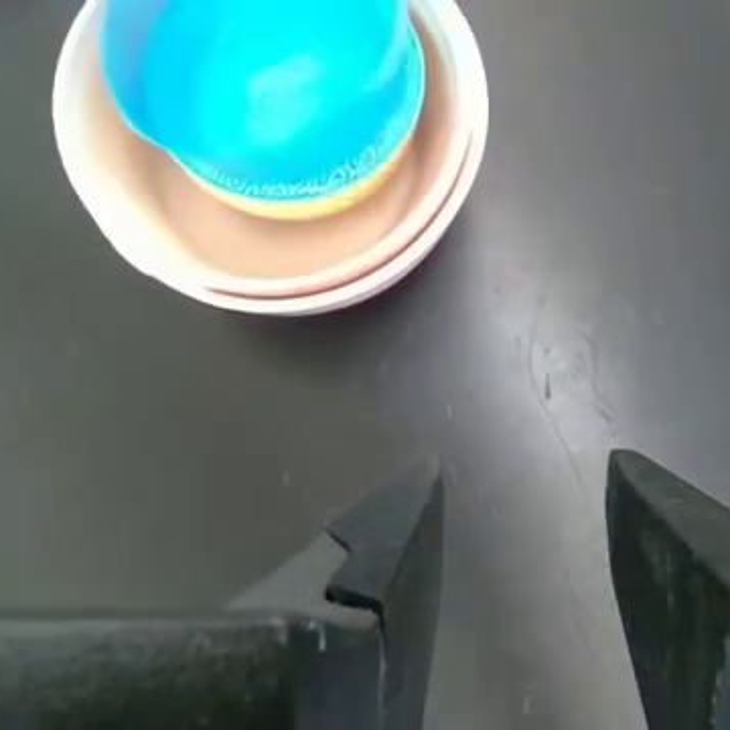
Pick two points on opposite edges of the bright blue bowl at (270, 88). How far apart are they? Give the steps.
Real span ≈ 12.5 cm
Opposite edges: (116, 102), (420, 102)
Span in the image = 420 - 116 = 304 px
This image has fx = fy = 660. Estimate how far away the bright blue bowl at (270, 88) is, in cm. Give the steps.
Distance = focal length * real span / span in the image = 660 * 12.5 / 304 = 27.1 cm
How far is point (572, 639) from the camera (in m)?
0.358
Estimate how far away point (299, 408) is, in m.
0.379
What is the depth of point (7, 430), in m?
0.377
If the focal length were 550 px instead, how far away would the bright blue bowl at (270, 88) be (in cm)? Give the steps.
Distance = focal length * real span / span in the image = 550 * 12.5 / 304 = 22.6 cm
